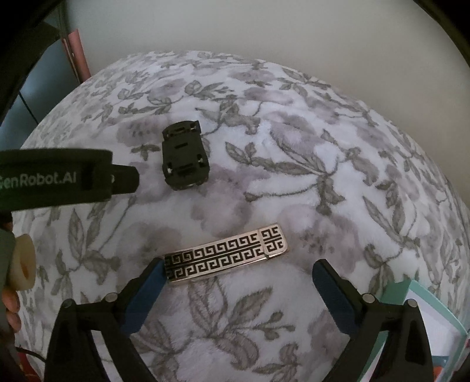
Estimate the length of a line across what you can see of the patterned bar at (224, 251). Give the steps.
Real size ≈ 1.9 cm
Edges: (221, 240), (229, 269)
Apparent size = √((229 − 221)² + (269 − 240)²) = 30 px
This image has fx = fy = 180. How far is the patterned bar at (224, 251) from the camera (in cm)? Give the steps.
Distance from the camera = focal length × real size / apparent size = 180 × 1.9 / 30 = 11.4 cm
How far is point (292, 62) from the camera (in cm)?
27.0
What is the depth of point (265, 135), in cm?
16.5
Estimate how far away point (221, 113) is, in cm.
16.7
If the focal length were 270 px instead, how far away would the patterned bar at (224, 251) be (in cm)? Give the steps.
Distance from the camera = focal length × real size / apparent size = 270 × 1.9 / 30 = 17.1 cm
